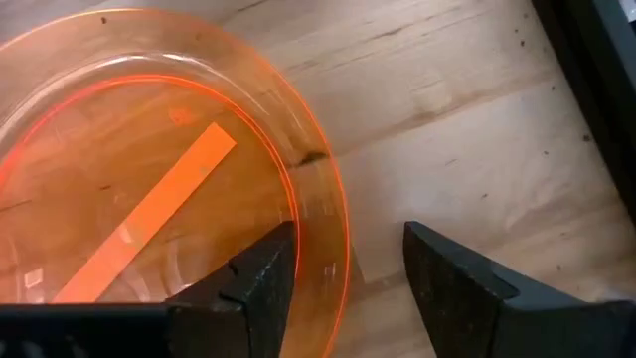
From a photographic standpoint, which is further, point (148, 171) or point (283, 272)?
point (148, 171)

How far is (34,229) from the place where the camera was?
0.386 feet

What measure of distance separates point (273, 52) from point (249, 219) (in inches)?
2.36

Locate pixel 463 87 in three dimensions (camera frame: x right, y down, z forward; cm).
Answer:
(4.8, -3.2, 11.1)

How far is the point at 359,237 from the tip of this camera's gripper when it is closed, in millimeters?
3

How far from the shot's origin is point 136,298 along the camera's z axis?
11.5 centimetres

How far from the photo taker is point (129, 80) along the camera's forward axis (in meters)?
0.12

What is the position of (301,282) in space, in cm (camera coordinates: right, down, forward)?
(-0.8, 3.6, 11.2)

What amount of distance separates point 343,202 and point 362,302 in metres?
0.04

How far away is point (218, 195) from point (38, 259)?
71 millimetres

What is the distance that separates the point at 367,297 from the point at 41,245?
0.12 m

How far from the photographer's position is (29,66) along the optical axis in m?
0.12

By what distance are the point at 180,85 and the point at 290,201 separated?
2.30 inches

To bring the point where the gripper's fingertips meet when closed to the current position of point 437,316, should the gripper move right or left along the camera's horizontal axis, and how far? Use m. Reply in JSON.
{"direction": "right", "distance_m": 0.020}

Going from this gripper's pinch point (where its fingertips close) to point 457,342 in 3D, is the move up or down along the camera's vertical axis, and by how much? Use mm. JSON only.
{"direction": "down", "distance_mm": 20}

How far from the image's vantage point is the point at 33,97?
0.12 metres

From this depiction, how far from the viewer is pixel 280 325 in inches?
3.27

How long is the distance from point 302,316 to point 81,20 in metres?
0.13

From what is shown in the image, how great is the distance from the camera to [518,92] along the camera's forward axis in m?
0.11

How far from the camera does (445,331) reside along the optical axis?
0.271 feet

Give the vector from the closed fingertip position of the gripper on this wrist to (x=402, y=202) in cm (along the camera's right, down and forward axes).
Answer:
(1.7, -1.1, 0.1)

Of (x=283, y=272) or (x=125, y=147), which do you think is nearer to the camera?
(x=283, y=272)

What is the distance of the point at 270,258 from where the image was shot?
0.08m

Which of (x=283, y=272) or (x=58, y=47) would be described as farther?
(x=58, y=47)

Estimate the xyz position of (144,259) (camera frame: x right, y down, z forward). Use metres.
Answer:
(-0.063, 0.028, 0.114)
